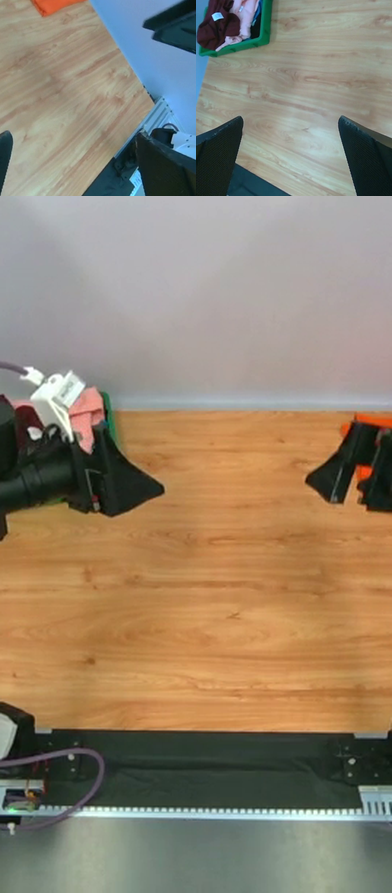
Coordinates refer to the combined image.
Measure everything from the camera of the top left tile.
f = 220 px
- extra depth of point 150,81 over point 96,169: 0.314 metres
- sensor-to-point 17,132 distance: 0.486 metres
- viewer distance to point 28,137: 0.500 metres
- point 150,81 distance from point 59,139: 0.505 metres
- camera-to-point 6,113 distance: 0.484 metres
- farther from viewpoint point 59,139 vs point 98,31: point 98,31
